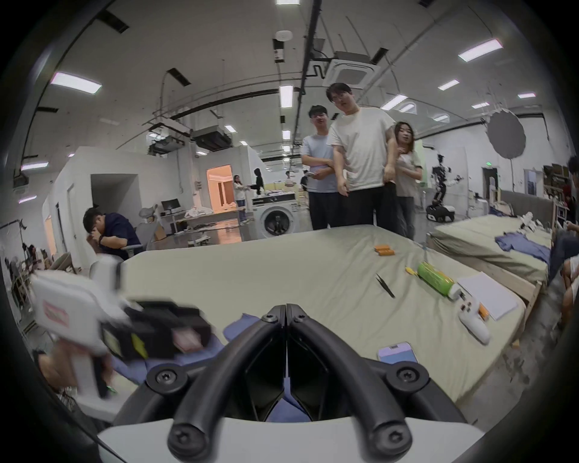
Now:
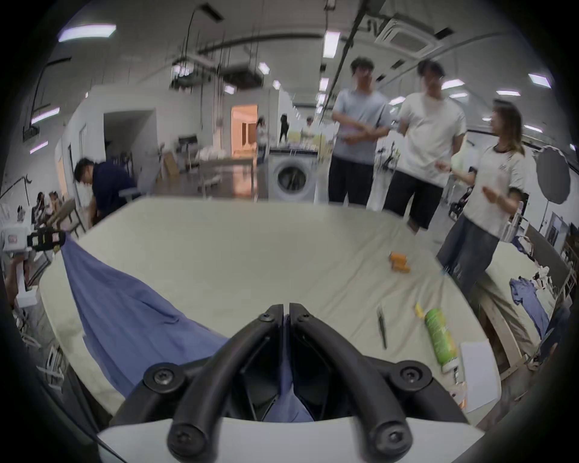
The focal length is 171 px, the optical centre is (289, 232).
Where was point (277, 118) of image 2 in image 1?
[250, 173]
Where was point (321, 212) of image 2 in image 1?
[308, 234]
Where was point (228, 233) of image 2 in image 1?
[238, 263]
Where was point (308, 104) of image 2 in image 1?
[275, 156]
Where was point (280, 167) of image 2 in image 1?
[265, 213]
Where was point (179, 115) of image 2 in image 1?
[159, 180]
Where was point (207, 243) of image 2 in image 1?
[222, 272]
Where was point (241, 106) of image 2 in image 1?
[215, 167]
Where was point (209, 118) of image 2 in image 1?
[187, 181]
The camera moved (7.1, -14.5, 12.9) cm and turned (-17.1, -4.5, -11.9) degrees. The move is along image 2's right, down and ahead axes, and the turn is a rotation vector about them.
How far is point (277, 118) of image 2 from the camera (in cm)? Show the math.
Same point in image 1: (250, 173)
Lens distortion: too large to triangulate
Depth by eye ≈ 566.1 cm
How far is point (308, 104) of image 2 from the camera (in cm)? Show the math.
Same point in image 1: (275, 156)
Lens distortion: too large to triangulate
Depth by eye ≈ 649.3 cm
